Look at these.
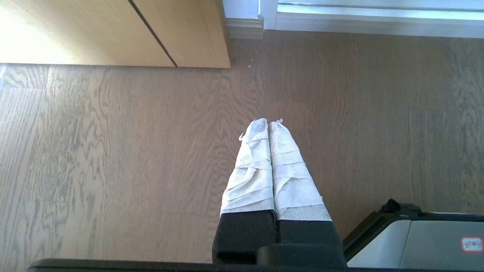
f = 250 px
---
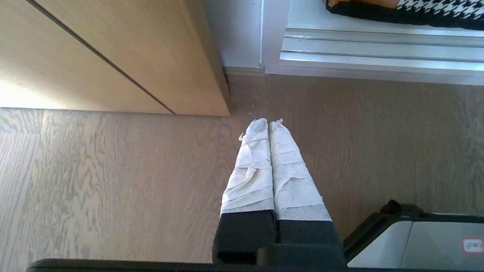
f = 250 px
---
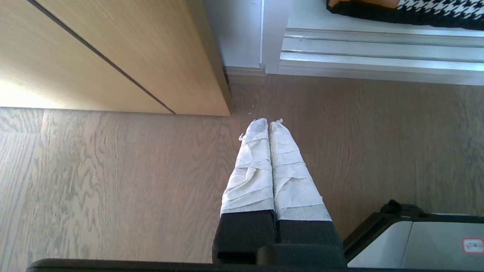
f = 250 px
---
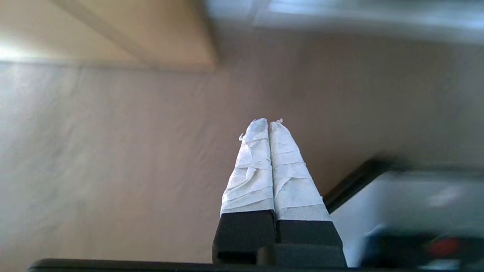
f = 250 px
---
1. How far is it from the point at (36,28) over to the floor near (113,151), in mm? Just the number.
349
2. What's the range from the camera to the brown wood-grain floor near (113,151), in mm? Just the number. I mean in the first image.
708
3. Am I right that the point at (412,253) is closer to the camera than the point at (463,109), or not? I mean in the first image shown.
Yep
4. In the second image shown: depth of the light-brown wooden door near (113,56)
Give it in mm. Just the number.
367
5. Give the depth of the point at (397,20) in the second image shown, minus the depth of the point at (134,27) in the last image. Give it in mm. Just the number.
212
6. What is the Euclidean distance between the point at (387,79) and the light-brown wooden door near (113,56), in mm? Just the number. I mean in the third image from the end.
706
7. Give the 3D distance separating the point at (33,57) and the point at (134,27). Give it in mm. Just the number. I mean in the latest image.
430
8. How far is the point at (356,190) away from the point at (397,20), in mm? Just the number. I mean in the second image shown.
443
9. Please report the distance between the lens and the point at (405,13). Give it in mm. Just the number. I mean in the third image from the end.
584
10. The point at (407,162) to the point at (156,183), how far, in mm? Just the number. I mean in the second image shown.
701
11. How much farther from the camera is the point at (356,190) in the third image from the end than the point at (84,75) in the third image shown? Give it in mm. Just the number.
221
